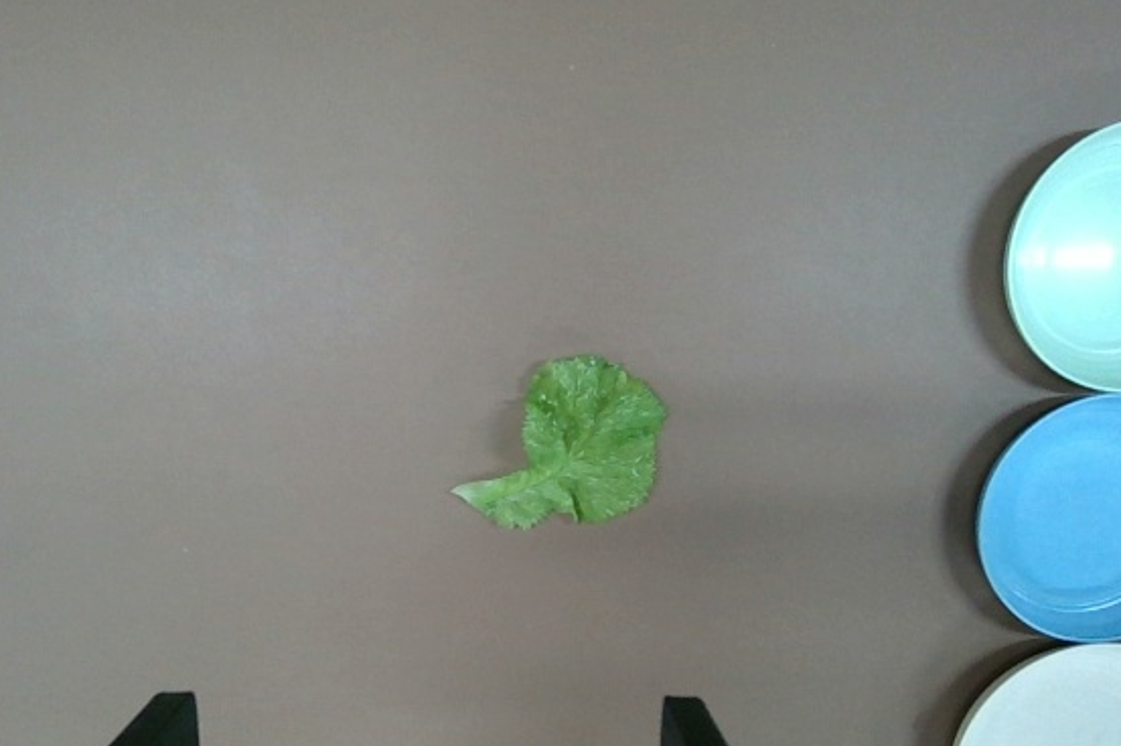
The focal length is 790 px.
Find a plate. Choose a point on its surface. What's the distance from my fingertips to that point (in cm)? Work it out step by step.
Where the fingertips would meet: pixel (429, 741), depth ≈ 16.4 cm
Plate: pixel (1065, 242), depth ≈ 58.2 cm
Forward = object depth − fingertip depth = 58.2 − 16.4 = 41.8 cm
Right of the fingertips ≈ 44.8 cm
Down from the fingertips ≈ -21.3 cm
Straight-line distance = √(forward² + right² + down²) = √(41.8² + 44.8² + (-21.3)²) = 64.9 cm
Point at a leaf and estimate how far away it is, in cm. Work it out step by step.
Pixel: (590, 424)
Opposite edges: (525, 529), (632, 378)
Size in the image = √((632 − 525)² + (529 − 378)²) = 185 px
Real size ≈ 14.1 cm
Depth = focal length × real size ÷ size in the image = 790 × 14.1 ÷ 185 = 60.2 cm
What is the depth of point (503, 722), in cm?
64.4
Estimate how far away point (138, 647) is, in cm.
63.1
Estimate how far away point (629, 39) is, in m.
0.570
